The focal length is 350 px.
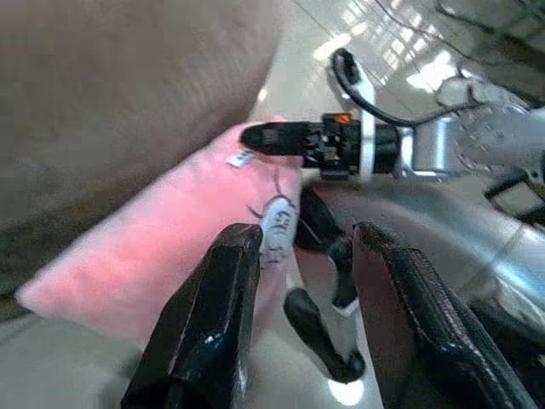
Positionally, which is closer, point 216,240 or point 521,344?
point 216,240

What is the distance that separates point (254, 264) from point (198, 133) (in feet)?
0.85

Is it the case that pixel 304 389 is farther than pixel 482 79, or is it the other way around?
pixel 482 79

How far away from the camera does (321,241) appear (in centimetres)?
40.0

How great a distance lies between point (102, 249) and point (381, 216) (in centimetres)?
24.7

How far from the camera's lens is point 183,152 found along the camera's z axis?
31.9 centimetres

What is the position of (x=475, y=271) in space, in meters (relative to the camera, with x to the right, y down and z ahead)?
(0.164, 0.055, 0.284)

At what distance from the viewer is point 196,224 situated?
284mm

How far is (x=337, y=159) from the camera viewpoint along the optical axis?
1.011ft

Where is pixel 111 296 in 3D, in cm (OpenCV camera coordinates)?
(-12.3, 6.8, 25.8)

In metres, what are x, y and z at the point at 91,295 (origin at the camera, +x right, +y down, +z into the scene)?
(-0.135, 0.066, 0.254)

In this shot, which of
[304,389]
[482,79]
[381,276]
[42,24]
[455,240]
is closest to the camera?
[381,276]

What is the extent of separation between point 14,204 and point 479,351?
0.908ft

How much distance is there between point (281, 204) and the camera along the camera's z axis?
33.0 centimetres

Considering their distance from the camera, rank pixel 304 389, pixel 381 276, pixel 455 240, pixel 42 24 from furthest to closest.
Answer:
pixel 304 389 > pixel 455 240 > pixel 42 24 > pixel 381 276

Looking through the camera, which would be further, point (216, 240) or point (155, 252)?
point (155, 252)

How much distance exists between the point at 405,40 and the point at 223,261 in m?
1.24

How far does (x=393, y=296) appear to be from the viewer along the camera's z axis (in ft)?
0.23

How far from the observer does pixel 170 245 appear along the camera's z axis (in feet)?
0.90

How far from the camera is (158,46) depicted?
0.29m

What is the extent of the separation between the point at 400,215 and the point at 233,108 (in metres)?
0.20

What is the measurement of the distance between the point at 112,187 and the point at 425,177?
0.865 ft

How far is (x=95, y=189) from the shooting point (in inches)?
10.69
